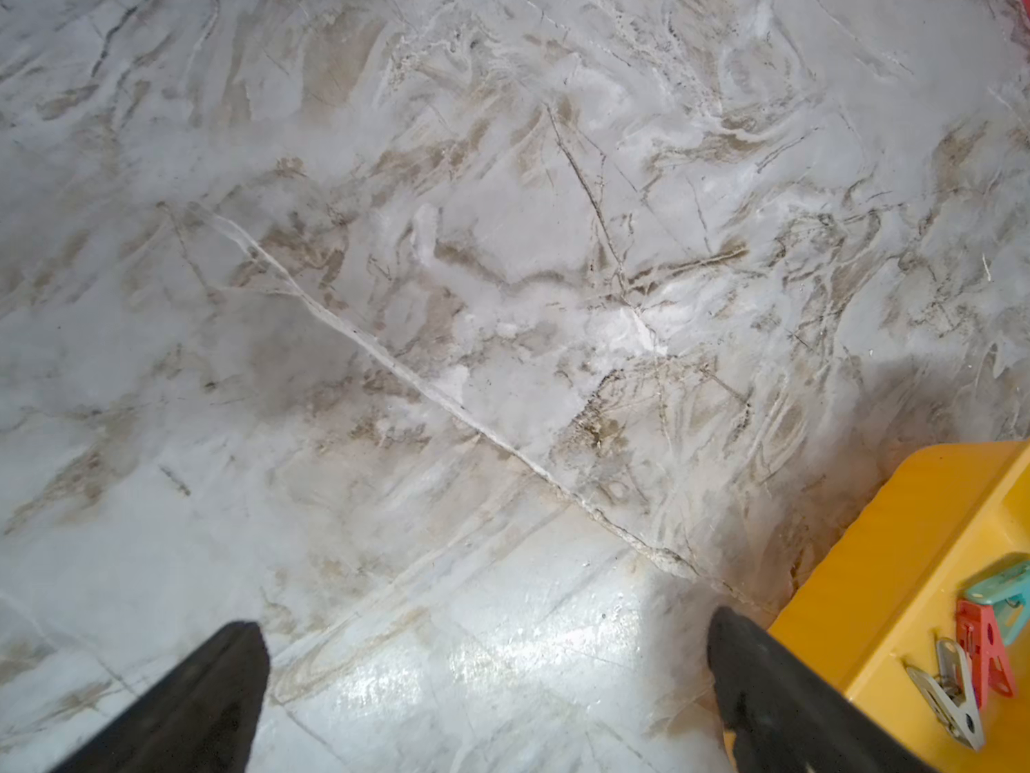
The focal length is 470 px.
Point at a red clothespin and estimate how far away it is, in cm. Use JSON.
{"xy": [976, 622], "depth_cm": 26.6}
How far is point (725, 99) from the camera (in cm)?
27.5
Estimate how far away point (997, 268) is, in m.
0.305
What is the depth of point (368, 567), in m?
0.219
